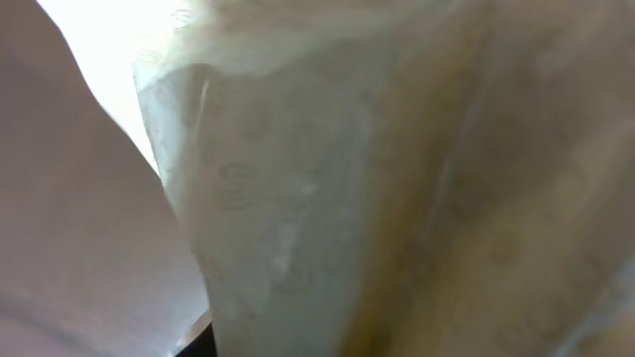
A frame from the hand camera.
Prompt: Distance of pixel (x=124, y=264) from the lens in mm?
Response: It's roughly 265 mm from the lens.

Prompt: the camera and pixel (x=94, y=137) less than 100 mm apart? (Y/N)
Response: N.

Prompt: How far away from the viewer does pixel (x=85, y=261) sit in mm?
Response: About 262 mm from the camera.

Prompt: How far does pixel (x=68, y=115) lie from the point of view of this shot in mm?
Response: 279 mm, roughly.

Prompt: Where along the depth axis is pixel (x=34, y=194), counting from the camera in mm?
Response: Roughly 264 mm from the viewpoint.

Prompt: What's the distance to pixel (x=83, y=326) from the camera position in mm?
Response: Roughly 254 mm from the viewpoint.

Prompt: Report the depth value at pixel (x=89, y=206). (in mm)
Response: It's roughly 269 mm from the lens.

